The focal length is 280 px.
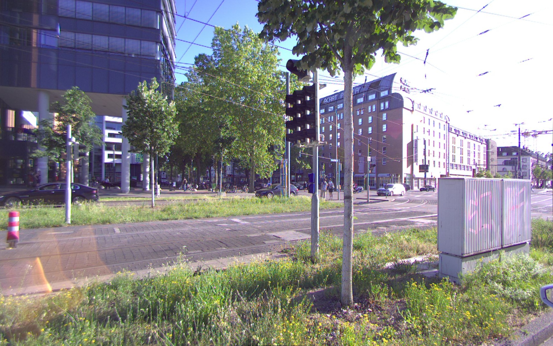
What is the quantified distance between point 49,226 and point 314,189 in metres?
9.08

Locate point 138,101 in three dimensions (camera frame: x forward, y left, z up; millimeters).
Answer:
(13843, 6822, 3467)

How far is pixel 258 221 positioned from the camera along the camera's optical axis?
35.5 ft

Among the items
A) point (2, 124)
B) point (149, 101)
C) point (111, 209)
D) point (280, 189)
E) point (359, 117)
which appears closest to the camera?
point (111, 209)

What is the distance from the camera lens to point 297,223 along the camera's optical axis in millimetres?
10474

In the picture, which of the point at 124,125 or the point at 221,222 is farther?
the point at 124,125

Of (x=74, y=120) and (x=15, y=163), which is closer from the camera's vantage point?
(x=74, y=120)

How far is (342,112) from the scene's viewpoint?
3198 mm

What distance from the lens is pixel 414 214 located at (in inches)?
549

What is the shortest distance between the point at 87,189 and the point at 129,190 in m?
15.3

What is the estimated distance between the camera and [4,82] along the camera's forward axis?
88.6 feet

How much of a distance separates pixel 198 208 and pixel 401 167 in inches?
2534

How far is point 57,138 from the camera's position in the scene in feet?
68.0

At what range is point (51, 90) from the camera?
94.7ft

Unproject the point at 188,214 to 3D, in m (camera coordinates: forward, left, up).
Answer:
(12.29, 3.89, -1.64)

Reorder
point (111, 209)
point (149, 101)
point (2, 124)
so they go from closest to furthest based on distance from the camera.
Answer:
point (111, 209) < point (149, 101) < point (2, 124)

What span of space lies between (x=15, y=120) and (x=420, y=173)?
8087cm

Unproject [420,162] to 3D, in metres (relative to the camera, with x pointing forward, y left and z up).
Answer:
(68.62, -34.47, 2.97)

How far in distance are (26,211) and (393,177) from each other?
70.9m

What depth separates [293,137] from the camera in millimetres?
5854

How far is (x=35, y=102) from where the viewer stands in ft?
110

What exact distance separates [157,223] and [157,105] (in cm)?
704

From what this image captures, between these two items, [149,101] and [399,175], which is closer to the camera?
[149,101]
